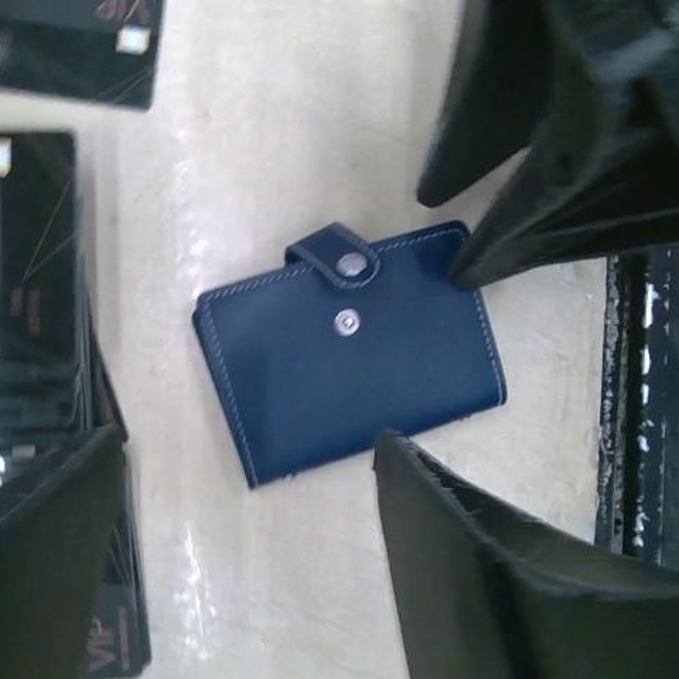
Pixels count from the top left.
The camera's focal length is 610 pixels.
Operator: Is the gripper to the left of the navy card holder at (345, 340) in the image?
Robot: Yes.
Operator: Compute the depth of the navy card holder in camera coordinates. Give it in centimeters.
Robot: 22.4
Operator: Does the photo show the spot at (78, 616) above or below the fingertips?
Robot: Below.
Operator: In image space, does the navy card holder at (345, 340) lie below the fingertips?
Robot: No.
